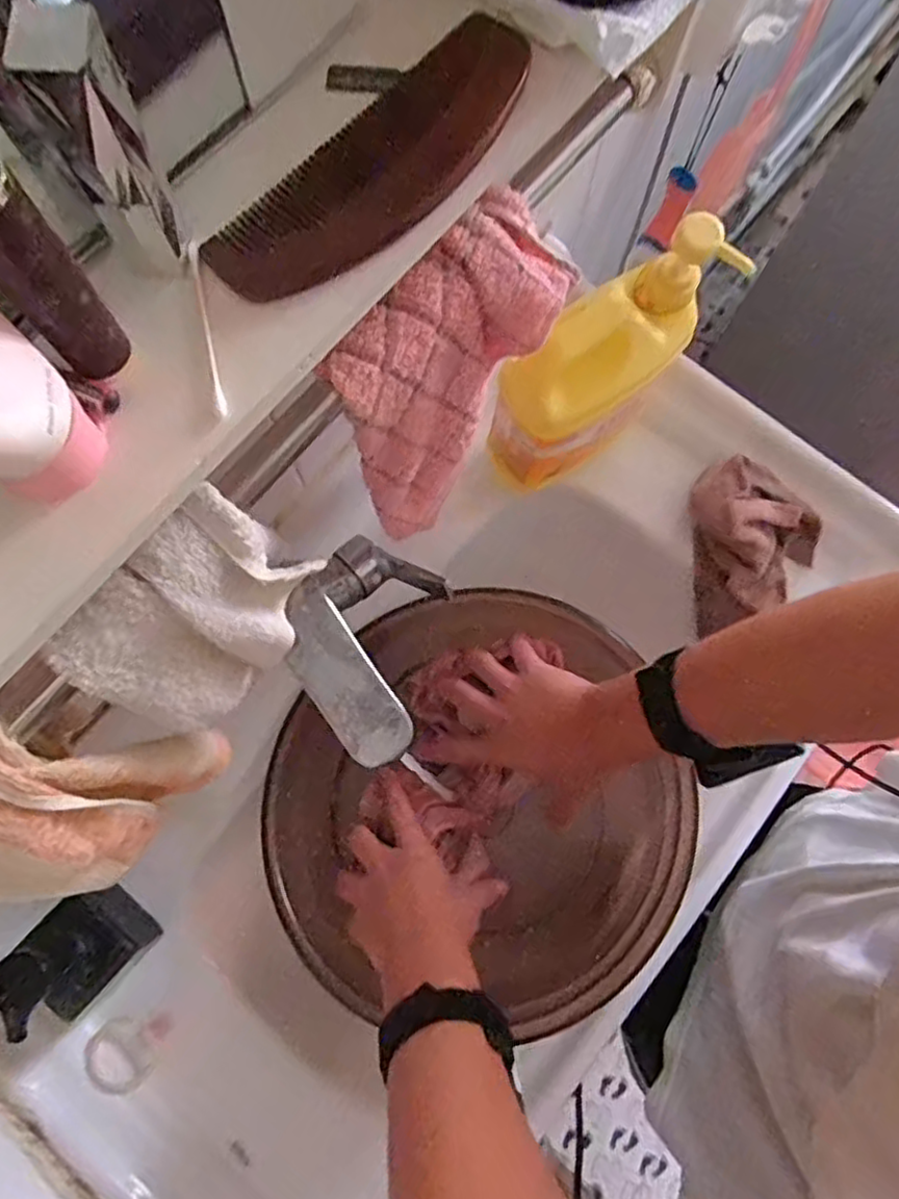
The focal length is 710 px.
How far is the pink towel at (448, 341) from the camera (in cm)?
42.0
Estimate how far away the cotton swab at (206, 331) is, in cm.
25.9
